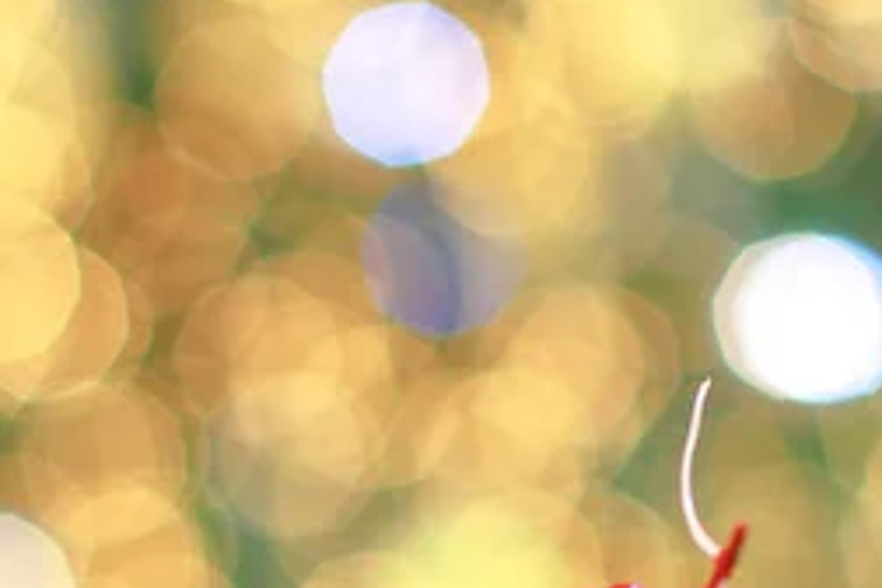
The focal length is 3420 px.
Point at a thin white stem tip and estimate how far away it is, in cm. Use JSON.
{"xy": [687, 474], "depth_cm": 49.5}
